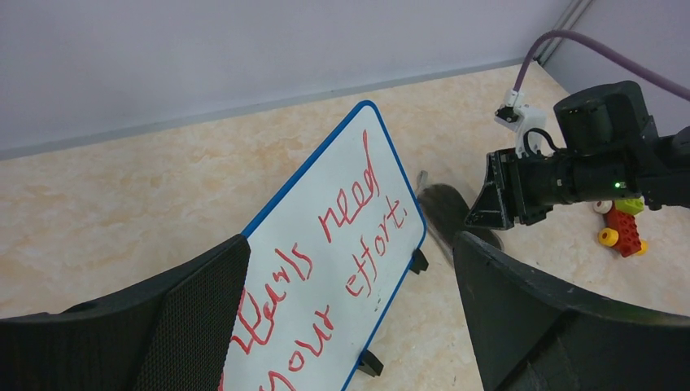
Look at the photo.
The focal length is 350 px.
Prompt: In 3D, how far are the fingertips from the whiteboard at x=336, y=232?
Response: 190 millimetres

